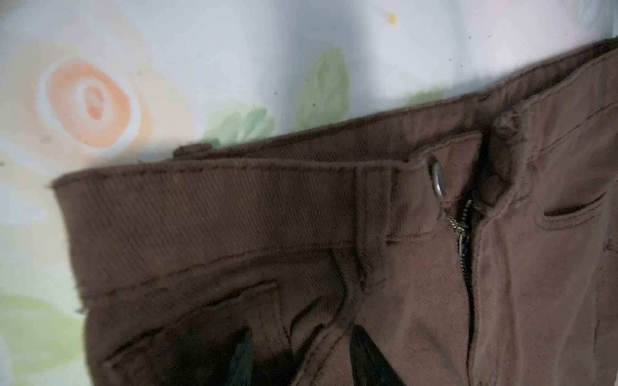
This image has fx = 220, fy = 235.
Input: sideways offset the trousers located at 436,231 vs gripper
Round it.
Output: 3 inches right
Input: sideways offset the metal button located at 441,193 vs gripper
Round it.
Output: 3 inches right
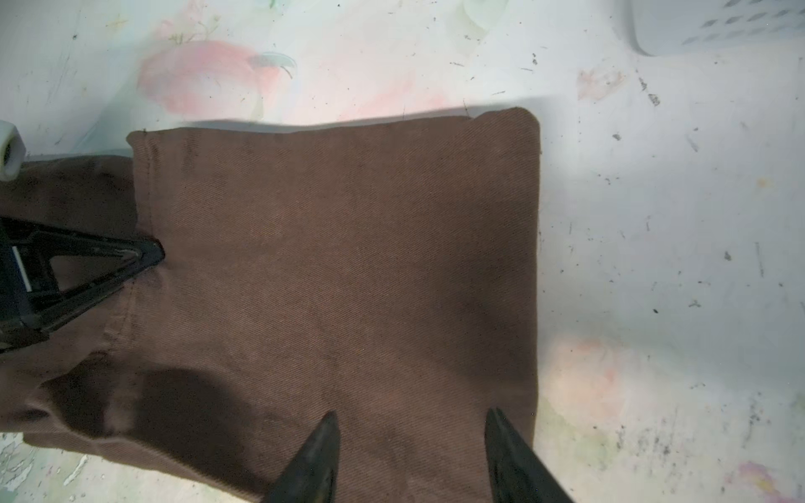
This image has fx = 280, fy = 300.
Input: sideways offset the white perforated basket located at 677,27 vs gripper
Round it.
Output: 6 inches right
